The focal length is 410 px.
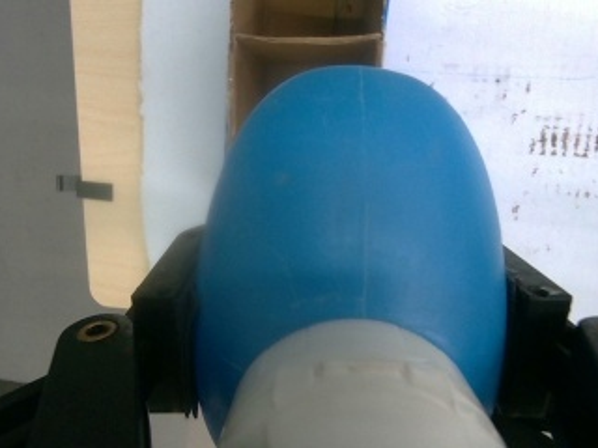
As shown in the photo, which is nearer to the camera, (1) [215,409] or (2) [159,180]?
(1) [215,409]

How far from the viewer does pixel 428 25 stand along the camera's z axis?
40.7 cm

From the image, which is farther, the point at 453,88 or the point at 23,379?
the point at 23,379

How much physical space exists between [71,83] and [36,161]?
243mm

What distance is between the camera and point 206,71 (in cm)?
43.1

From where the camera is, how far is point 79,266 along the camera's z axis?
116.5cm

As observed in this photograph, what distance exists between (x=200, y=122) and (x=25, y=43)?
3.016 feet

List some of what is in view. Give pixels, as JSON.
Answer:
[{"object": "pale cap", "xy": [361, 400]}]

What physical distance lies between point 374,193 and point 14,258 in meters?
1.400

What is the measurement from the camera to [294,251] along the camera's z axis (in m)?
0.070

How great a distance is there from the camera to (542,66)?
1.355 feet

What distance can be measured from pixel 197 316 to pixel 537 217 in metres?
0.466

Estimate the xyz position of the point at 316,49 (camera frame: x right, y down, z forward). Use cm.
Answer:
(1.2, -12.4, 28.8)

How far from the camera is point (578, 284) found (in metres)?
0.464

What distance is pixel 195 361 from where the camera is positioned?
0.078m

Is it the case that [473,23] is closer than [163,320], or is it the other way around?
[163,320]

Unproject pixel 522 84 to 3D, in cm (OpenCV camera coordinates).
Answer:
(22.8, -14.2, 41.7)

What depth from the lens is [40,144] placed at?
3.572 ft
